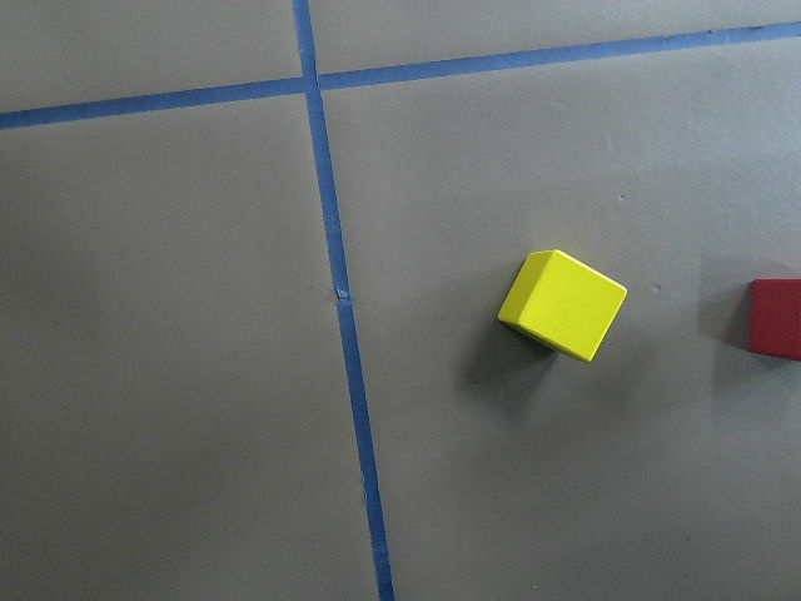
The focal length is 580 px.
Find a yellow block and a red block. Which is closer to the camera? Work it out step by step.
Yellow block: pixel (563, 303), depth ≈ 32.9 cm
Red block: pixel (774, 297), depth ≈ 36.9 cm
Compare the depths: 32.9 < 36.9
Closer to the camera: yellow block
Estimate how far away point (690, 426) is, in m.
0.39
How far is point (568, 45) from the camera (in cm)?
37.5
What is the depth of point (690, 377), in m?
0.39
